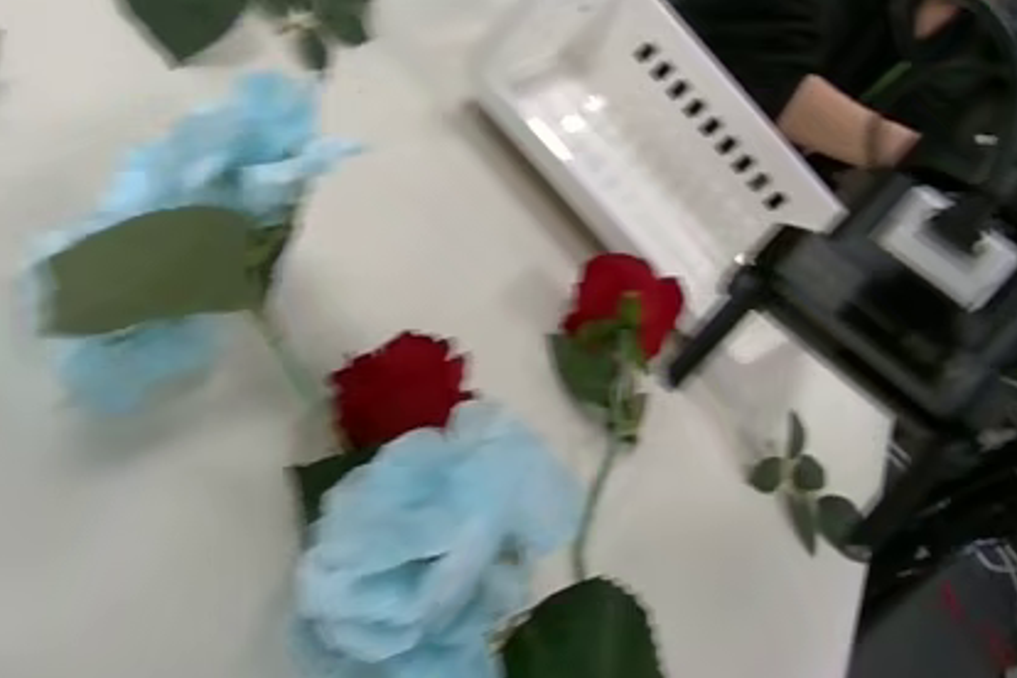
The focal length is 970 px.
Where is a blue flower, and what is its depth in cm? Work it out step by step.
Position in the image: (431, 534)
Opposite edges: (317, 634), (549, 452)
Size in the image = √((549 − 317)² + (634 − 452)²) = 295 px
Physical size ≈ 12.4 cm
Distance from the camera = focal length × physical size / size in the image = 970 × 12.4 / 295 = 40.8 cm
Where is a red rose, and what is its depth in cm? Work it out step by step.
Position in the image: (399, 386)
Opposite edges: (337, 405), (464, 367)
Size in the image = √((464 − 337)² + (405 − 367)²) = 133 px
Physical size ≈ 7.0 cm
Distance from the camera = focal length × physical size / size in the image = 970 × 7.0 / 133 = 51.1 cm
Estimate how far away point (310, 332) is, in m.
0.541
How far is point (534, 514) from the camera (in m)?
0.407
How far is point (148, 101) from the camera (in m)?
0.562
